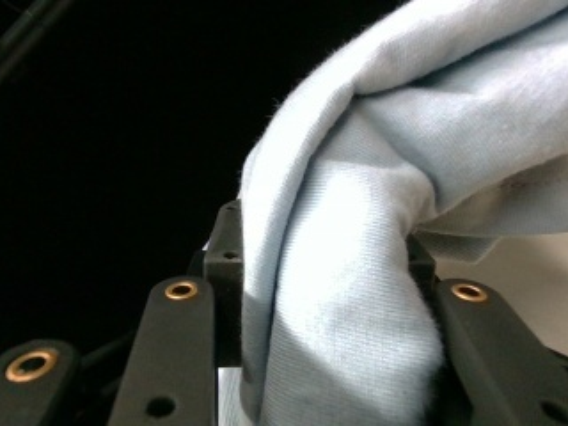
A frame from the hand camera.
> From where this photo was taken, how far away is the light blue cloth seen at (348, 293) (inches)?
It's about 2.6 inches away.
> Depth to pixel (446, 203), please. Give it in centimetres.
The depth is 8.6 centimetres.
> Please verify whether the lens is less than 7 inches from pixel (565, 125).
Yes.
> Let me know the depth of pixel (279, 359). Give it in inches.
Estimated at 2.8 inches.
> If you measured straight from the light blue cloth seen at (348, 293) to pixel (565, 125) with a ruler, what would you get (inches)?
Estimated: 2.1 inches.
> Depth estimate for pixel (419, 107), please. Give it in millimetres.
Estimated at 77 millimetres.
